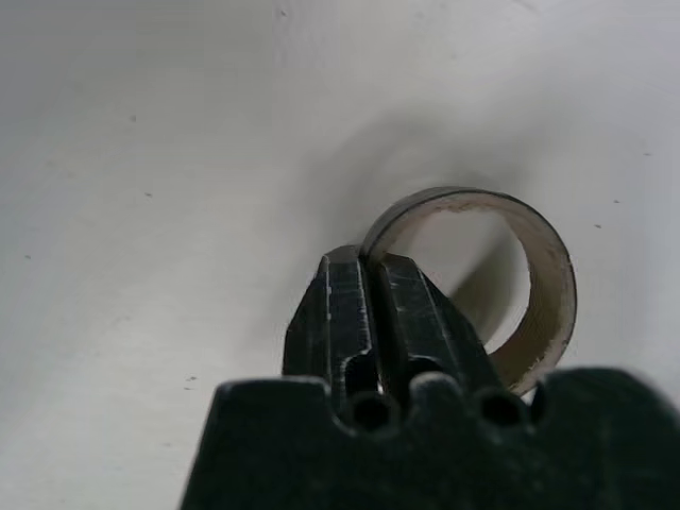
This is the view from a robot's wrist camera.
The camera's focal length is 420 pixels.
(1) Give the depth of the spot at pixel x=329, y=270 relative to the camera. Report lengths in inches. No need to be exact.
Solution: 4
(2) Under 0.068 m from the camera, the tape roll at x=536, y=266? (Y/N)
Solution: N.
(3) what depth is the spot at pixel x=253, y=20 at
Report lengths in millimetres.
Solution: 98
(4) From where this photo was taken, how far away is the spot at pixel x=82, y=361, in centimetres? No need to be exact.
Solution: 11
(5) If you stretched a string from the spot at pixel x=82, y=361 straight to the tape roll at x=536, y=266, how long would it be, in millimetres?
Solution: 127
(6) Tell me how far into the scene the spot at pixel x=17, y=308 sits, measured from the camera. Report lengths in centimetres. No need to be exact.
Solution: 11
